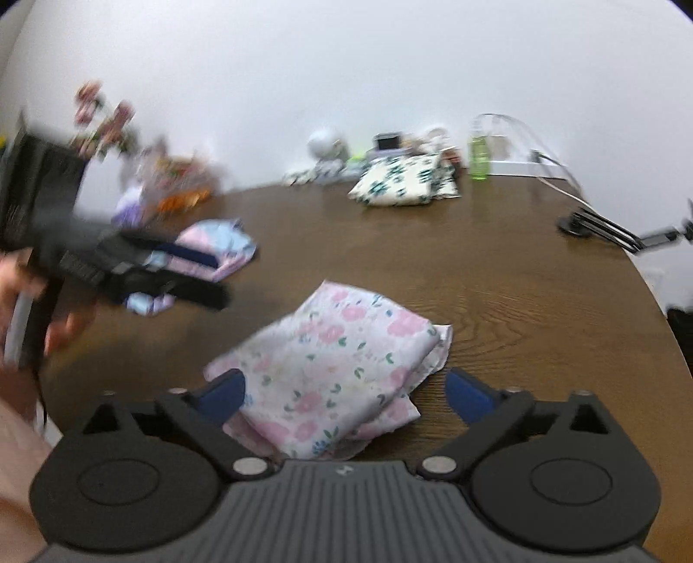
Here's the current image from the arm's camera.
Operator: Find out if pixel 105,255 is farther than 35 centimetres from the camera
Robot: no
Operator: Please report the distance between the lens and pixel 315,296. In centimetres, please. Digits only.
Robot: 27.3
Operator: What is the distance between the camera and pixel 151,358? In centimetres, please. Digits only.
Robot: 31.3
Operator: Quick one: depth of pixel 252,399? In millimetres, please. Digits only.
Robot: 191
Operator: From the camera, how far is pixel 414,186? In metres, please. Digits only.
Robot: 0.497
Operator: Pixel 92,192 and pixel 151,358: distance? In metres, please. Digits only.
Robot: 1.633
